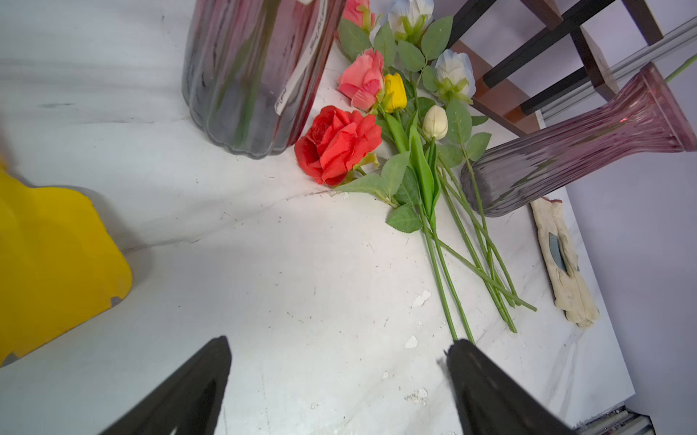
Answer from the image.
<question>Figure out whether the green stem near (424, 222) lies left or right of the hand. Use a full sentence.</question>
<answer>For alignment with the green stem near (424, 222), the direction of travel is right.</answer>
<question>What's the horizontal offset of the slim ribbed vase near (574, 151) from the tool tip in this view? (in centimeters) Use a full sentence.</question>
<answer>The lateral offset of the slim ribbed vase near (574, 151) from the gripper fingertips is 28.3 cm right.</answer>
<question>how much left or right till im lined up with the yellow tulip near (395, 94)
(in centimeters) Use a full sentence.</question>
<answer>To line the gripper up with the yellow tulip near (395, 94), it needs to move 6.9 cm right.</answer>
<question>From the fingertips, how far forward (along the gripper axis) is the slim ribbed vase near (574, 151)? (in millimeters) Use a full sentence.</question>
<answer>Along the tool axis, the slim ribbed vase near (574, 151) sits beyond the tool tip by 235 mm.</answer>
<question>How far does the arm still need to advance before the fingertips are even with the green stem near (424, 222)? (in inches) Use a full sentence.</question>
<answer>Along where the gripper points, the separation between its tips and the green stem near (424, 222) is 8.4 in.</answer>
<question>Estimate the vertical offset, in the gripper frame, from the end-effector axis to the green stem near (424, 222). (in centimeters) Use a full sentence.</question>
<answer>The TCP, moving up or down in the gripper frame to center on the green stem near (424, 222), needs to go 6.2 cm down.</answer>
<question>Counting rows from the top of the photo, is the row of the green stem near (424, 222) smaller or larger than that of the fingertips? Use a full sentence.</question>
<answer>The row number is smaller for the green stem near (424, 222).</answer>
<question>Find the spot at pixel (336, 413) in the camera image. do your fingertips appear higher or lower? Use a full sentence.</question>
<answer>In the camera image, the fingertips appear higher than the spot at pixel (336, 413).</answer>
